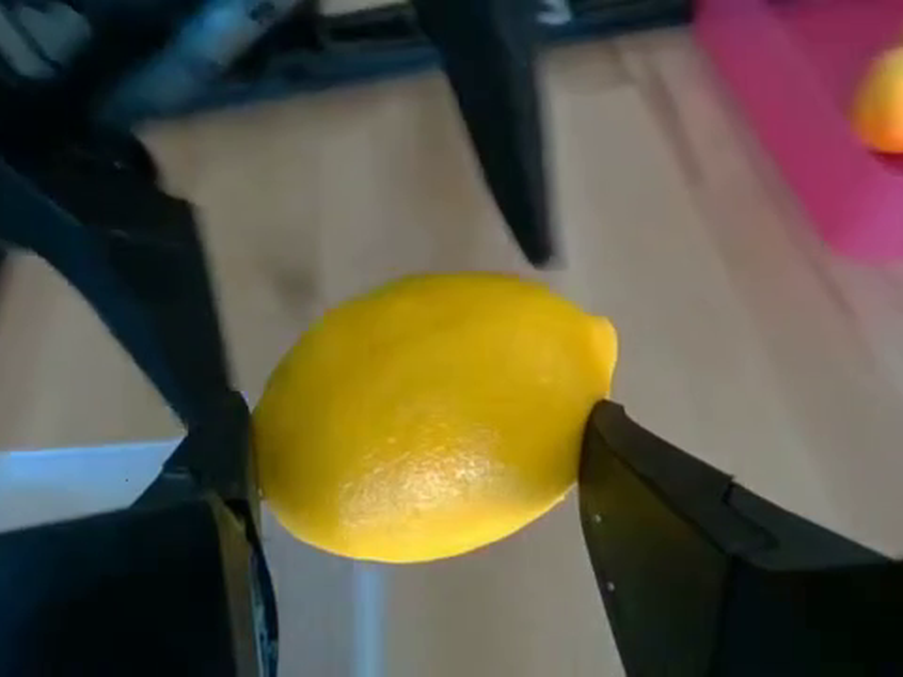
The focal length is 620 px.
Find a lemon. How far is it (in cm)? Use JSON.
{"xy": [427, 414], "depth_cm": 9.6}
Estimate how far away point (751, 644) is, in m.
0.061
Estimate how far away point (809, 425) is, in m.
0.293
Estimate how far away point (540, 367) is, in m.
0.101
